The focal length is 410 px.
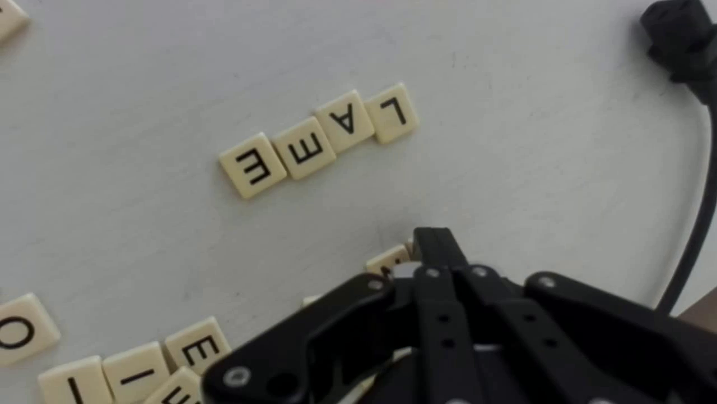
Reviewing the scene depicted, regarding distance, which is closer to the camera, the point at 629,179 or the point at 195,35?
the point at 195,35

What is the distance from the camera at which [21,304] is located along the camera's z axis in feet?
0.44

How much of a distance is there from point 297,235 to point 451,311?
79 mm

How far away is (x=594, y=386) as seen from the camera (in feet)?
0.24

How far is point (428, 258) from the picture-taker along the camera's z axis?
0.14 m

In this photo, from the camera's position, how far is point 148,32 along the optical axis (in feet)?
0.45

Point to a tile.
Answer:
[387, 258]

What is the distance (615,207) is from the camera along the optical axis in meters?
0.21

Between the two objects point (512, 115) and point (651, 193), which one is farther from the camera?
point (651, 193)

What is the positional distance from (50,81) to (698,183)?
1.002ft

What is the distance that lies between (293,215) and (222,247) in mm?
29

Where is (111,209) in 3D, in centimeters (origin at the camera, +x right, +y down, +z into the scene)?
(-8.5, 0.2, 14.0)

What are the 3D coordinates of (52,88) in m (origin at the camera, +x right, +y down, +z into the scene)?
(-0.097, -0.037, 0.130)

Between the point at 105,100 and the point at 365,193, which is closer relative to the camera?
the point at 105,100

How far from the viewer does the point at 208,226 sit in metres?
0.15

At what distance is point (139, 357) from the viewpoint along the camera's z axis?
147 millimetres

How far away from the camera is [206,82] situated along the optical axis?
14.4cm

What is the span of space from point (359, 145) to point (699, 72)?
0.17 metres
